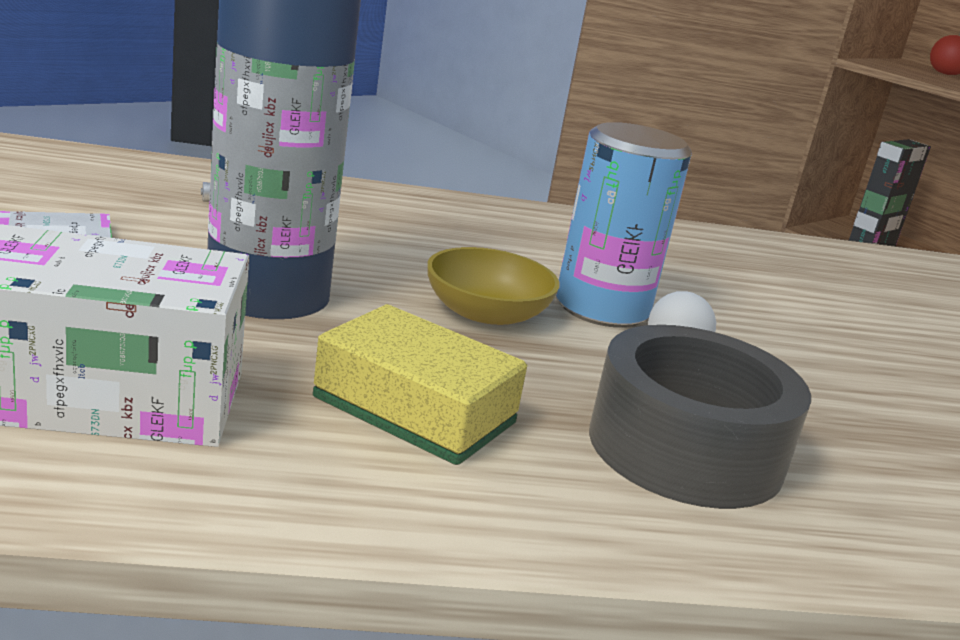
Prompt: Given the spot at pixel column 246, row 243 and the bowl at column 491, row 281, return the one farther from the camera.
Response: the bowl at column 491, row 281

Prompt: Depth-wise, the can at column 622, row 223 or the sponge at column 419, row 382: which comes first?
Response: the sponge

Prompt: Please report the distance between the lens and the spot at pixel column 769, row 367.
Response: 525 mm

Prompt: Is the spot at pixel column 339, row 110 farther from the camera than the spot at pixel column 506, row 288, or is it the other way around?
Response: the spot at pixel column 506, row 288

